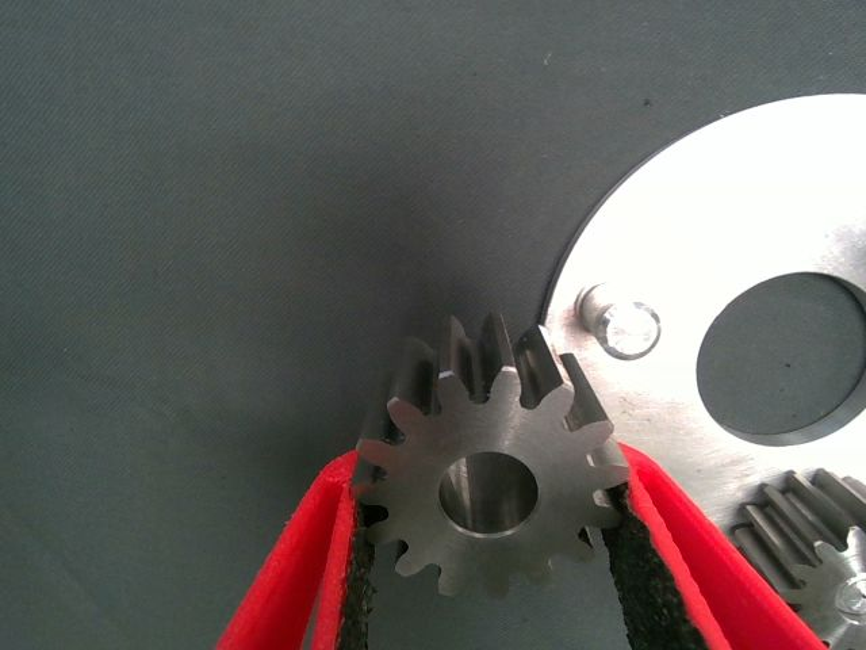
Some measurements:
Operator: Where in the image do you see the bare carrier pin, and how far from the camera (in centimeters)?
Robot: <619, 327>, 13 cm
